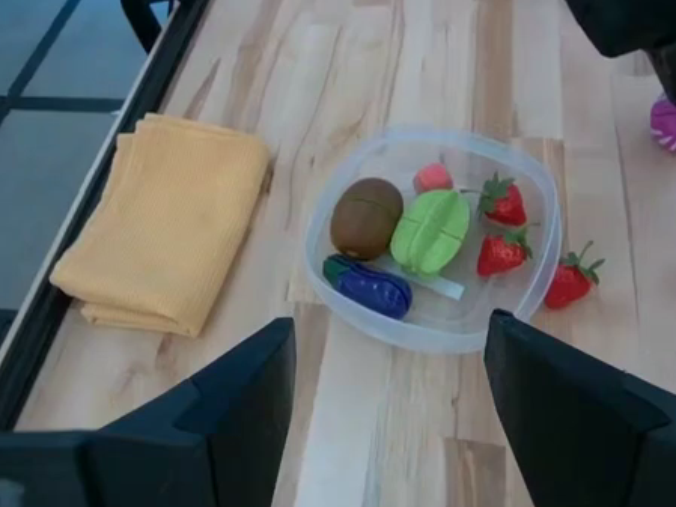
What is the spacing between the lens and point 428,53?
49.9cm

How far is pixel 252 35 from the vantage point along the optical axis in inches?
21.88

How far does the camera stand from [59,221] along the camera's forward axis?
155.4 centimetres

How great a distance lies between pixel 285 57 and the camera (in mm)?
529

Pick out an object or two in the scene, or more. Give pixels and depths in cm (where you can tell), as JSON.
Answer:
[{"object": "folded orange cloth", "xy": [164, 223], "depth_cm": 40.7}, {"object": "clear tupperware", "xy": [470, 319]}]

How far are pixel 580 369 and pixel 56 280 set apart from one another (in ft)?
1.286

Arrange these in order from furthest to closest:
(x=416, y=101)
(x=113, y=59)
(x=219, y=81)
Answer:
1. (x=113, y=59)
2. (x=219, y=81)
3. (x=416, y=101)

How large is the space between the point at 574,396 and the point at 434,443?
0.275 m

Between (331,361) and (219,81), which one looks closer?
(331,361)

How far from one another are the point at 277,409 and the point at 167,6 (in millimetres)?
637

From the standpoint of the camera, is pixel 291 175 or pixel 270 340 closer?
pixel 270 340

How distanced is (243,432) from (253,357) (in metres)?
0.015

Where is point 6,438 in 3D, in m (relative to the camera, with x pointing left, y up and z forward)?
(0.024, -0.014, 0.036)

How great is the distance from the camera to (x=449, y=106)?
0.461 meters

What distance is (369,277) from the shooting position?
13.69 inches

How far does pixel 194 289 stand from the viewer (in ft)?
1.224

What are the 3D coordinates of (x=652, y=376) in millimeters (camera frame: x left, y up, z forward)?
(-210, -82, 321)

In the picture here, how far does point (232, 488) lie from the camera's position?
67 mm
